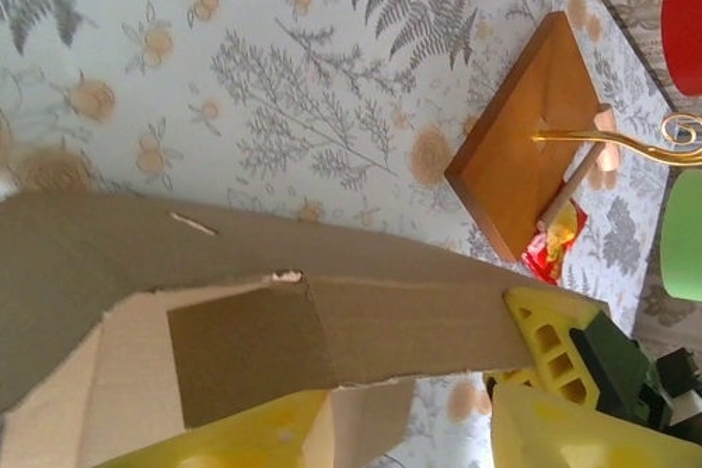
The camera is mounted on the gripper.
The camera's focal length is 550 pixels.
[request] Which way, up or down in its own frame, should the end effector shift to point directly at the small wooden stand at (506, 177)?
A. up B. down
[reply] B
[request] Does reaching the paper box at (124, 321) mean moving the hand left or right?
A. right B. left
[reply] B
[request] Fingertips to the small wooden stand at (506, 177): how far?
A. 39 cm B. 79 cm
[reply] A
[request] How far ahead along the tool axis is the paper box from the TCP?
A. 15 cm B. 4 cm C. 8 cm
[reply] A
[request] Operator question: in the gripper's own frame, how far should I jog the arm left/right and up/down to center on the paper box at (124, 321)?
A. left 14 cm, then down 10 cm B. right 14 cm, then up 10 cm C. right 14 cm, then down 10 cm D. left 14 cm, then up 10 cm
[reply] A
